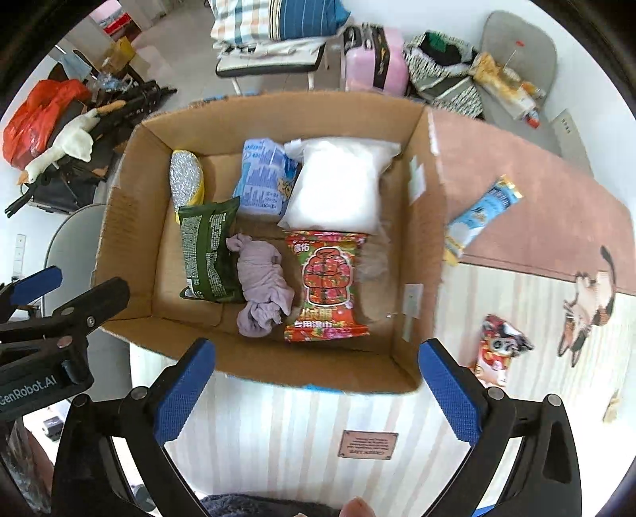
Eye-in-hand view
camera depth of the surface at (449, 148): 28.2 centimetres
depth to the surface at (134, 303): 25.3 centimetres
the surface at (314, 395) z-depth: 26.9 centimetres
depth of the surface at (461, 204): 27.4 centimetres
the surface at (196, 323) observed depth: 27.9 centimetres
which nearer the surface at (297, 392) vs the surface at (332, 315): the surface at (332, 315)
